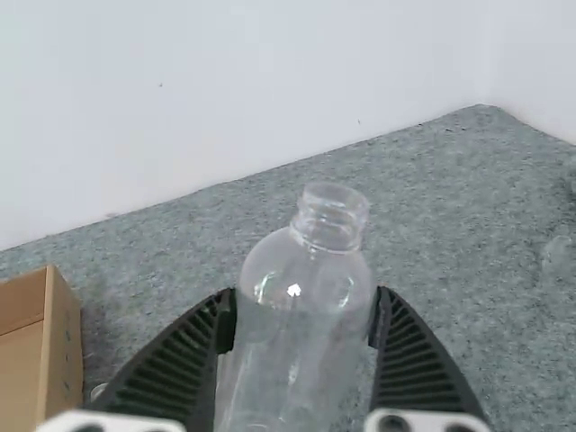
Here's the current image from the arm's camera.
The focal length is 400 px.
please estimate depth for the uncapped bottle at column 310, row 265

About 12.8 centimeters

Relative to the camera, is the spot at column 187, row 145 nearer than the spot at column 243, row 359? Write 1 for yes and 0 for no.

0

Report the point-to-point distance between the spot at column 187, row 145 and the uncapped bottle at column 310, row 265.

About 37.3 centimeters

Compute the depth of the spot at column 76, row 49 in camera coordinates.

About 37.7 centimeters

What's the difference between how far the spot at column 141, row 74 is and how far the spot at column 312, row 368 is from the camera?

About 27.5 centimeters

